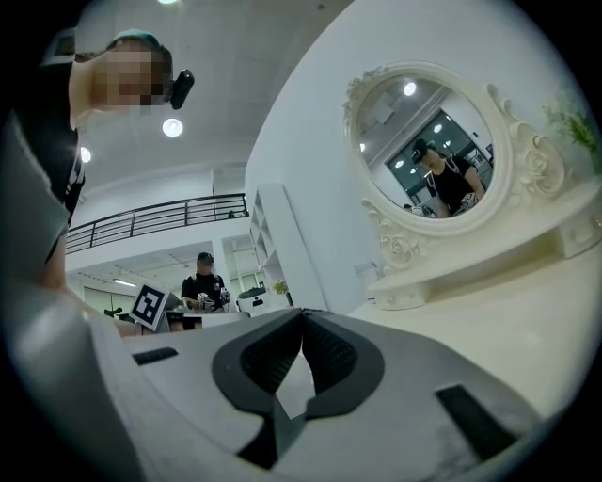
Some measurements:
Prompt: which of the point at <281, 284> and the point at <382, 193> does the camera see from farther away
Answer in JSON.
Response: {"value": "point at <281, 284>"}

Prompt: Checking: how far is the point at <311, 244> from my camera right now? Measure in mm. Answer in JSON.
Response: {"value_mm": 1091}

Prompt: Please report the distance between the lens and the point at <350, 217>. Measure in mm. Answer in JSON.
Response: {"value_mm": 718}

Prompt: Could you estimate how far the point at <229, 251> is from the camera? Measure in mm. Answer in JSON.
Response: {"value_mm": 4021}

